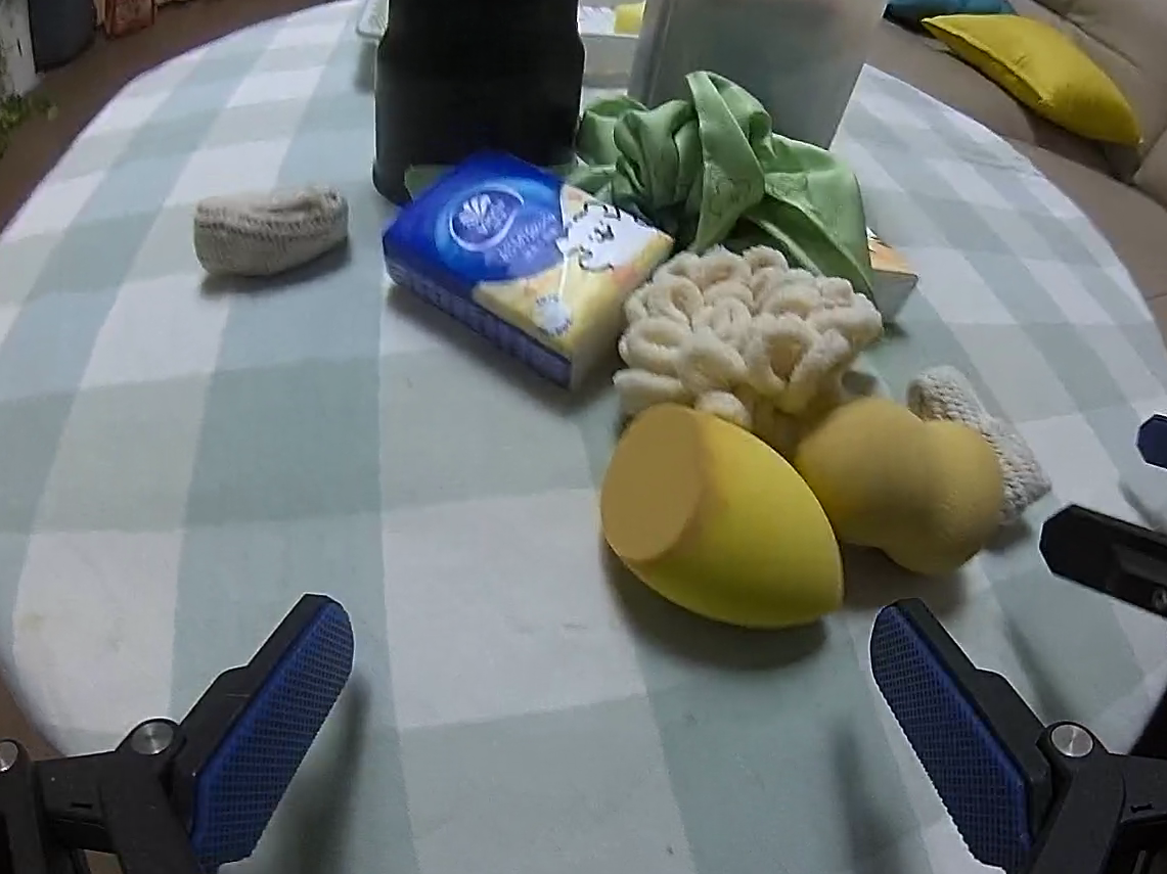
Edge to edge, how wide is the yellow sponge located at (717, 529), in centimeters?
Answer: 3.6 centimeters
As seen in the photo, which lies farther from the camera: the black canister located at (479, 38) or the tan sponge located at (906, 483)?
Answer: the black canister
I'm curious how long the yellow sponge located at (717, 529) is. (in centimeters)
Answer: 5.7 centimeters
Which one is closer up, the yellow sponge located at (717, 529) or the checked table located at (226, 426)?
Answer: the yellow sponge
